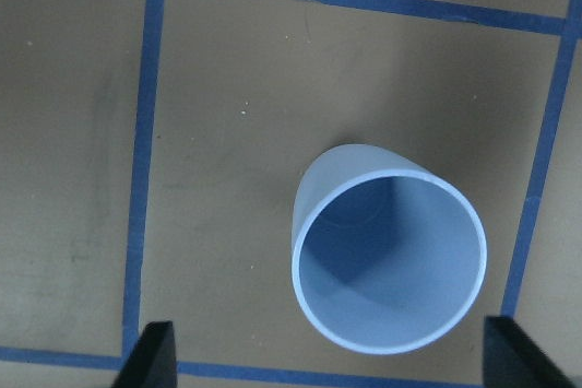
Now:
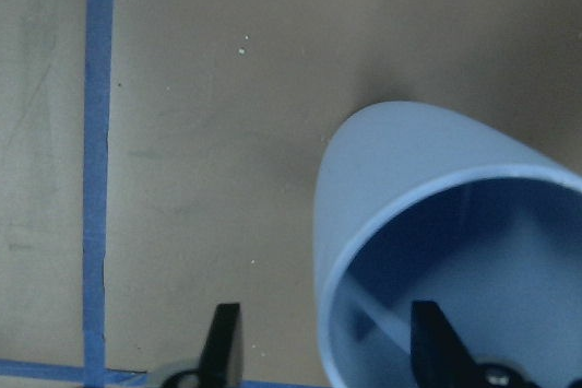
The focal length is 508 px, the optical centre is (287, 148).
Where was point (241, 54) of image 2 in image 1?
[243, 114]
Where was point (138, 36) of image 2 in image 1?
[172, 103]
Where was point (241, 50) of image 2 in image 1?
[243, 112]
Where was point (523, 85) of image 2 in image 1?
[439, 132]
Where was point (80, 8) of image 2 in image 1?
[134, 85]
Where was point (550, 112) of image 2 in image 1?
[460, 150]
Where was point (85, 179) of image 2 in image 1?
[131, 205]
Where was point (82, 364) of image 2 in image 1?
[120, 354]
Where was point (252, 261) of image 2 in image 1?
[252, 266]
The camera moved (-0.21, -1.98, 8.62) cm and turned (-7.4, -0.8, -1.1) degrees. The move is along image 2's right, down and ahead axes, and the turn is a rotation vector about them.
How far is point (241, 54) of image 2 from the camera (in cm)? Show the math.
Match in image 1: (243, 114)
Lens distortion: small
With the camera's turn undone = (243, 114) rotated by (7.4, 0.8, 1.1) degrees = (251, 46)
Parallax in x = 251 - 241 = 10 px
Pixels from centre = 251 - 287 = -36 px
Depth = (focal length * move right - pixels from centre * move ahead) / parallax = (508 * (-0.21) - (-36) * 8.62) / 10 = (-106.68 - (-310.32)) / 10 = 203.64 / 10 = 20.4 cm
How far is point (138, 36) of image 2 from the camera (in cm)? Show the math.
Match in image 1: (172, 103)
Lens distortion: small
With the camera's turn undone = (172, 103) rotated by (7.4, 0.8, 1.1) degrees = (179, 34)
Parallax in x = 179 - 138 = 41 px
Pixels from centre = 179 - 287 = -108 px
Depth = (focal length * move right - pixels from centre * move ahead) / parallax = (508 * (-0.21) - (-108) * 8.62) / 41 = (-106.68 - (-930.96)) / 41 = 824.28 / 41 = 20.1 cm
